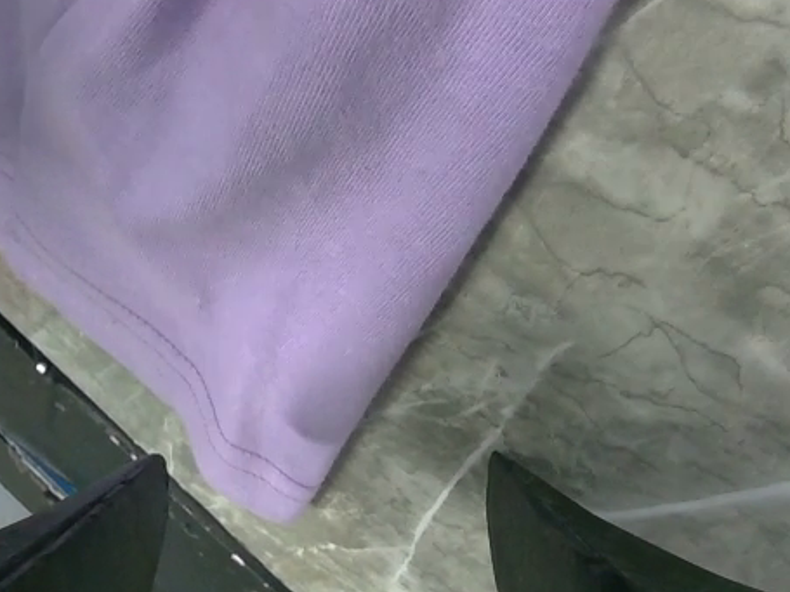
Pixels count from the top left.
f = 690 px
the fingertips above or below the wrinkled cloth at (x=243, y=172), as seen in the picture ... below
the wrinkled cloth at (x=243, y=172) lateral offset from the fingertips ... left: 15 millimetres
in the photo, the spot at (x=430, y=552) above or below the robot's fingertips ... below
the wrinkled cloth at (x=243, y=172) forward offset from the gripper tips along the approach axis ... 31 millimetres
